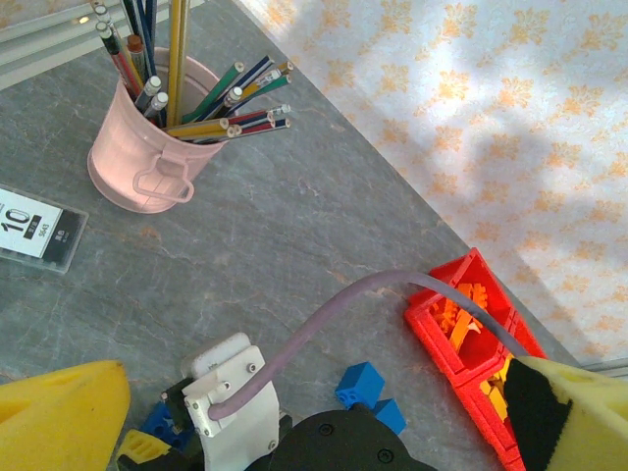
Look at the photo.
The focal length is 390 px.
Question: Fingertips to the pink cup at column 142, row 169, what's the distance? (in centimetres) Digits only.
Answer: 27.1

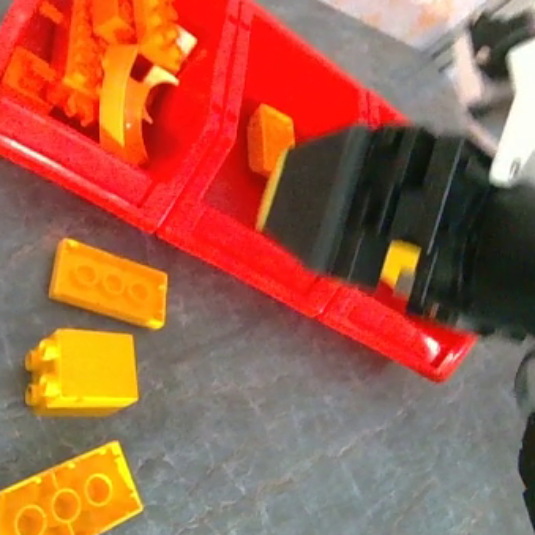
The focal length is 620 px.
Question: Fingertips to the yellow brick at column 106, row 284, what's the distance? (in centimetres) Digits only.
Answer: 23.9

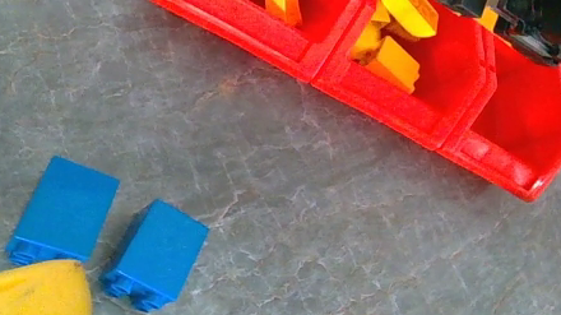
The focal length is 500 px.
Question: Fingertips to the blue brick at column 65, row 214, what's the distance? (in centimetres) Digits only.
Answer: 16.9

